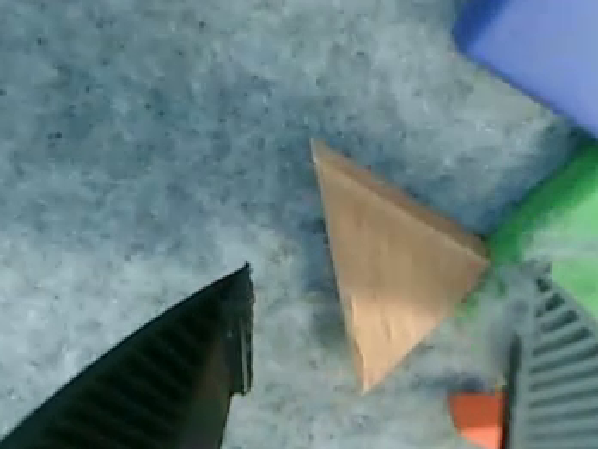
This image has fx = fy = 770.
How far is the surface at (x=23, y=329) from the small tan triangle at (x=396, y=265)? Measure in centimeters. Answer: Around 6.7 centimeters
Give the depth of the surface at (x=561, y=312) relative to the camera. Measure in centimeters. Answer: Around 11.1 centimeters
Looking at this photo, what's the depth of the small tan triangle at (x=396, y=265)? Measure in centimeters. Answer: Around 11.9 centimeters
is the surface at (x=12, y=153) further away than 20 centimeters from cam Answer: Nope
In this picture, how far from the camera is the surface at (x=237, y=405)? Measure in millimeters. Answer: Around 149 millimeters
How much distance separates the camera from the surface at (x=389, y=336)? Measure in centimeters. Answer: Around 12.7 centimeters
